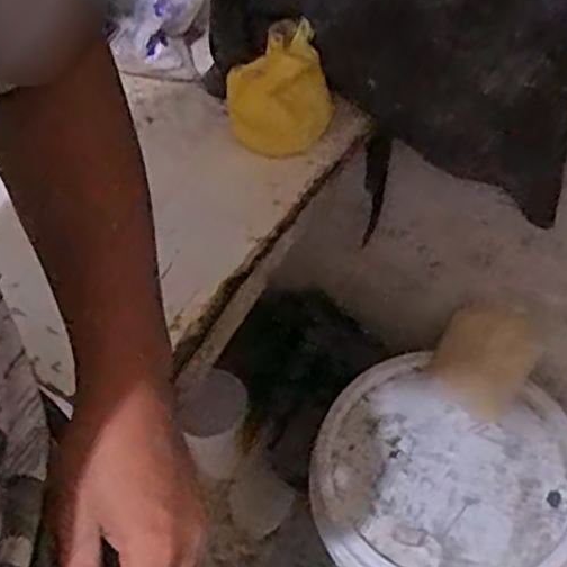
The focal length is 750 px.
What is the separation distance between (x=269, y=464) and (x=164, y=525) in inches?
28.57

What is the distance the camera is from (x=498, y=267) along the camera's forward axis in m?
0.81

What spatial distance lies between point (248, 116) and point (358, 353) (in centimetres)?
44.6

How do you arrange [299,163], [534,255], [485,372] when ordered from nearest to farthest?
[299,163]
[534,255]
[485,372]

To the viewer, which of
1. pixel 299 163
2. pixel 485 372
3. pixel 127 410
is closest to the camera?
pixel 127 410

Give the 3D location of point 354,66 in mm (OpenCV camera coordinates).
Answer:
(68, -205, 716)

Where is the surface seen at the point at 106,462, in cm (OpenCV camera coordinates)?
(-8.1, 8.2, 33.7)

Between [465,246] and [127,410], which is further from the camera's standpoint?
[465,246]

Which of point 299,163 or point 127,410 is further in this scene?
point 299,163

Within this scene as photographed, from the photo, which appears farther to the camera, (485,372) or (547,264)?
(485,372)

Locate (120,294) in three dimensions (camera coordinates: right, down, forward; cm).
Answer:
(-8.3, 0.5, 38.0)

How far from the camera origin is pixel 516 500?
854 mm

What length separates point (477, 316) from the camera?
0.87m

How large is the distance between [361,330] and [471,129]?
363mm

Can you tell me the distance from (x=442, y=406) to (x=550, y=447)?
13.0cm

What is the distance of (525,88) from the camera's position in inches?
26.41

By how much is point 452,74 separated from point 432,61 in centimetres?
2.2

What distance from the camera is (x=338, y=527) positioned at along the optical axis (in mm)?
837

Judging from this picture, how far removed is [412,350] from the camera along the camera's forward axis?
0.97 meters

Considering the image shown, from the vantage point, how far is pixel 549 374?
3.084ft

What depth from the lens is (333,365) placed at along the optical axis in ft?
3.35

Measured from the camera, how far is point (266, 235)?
635mm

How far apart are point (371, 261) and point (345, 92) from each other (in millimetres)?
253
